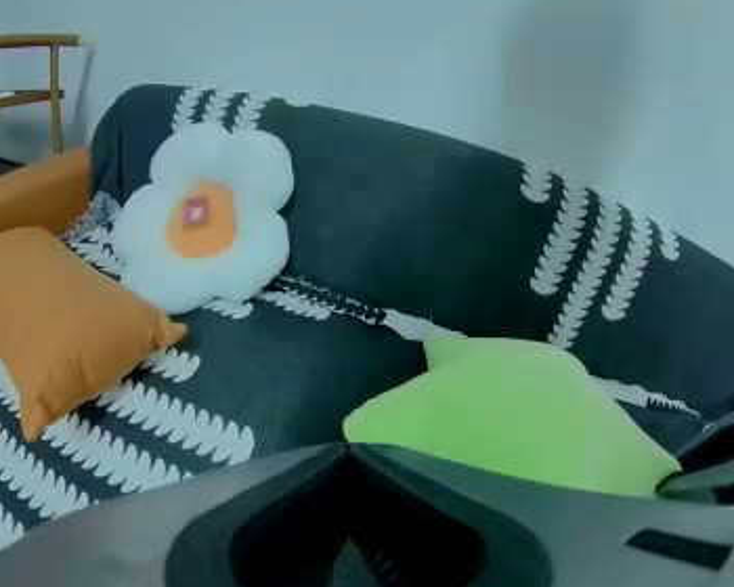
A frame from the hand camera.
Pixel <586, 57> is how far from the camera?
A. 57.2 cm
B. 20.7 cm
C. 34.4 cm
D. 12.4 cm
C. 34.4 cm
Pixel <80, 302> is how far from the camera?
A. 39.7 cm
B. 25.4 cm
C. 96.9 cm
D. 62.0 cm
B. 25.4 cm
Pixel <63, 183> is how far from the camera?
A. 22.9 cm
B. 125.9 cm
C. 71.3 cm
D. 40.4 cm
D. 40.4 cm
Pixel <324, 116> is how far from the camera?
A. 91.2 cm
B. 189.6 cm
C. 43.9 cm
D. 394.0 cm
C. 43.9 cm
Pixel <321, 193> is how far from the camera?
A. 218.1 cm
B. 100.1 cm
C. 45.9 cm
C. 45.9 cm
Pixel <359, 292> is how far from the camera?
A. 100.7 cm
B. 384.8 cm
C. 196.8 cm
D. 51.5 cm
D. 51.5 cm
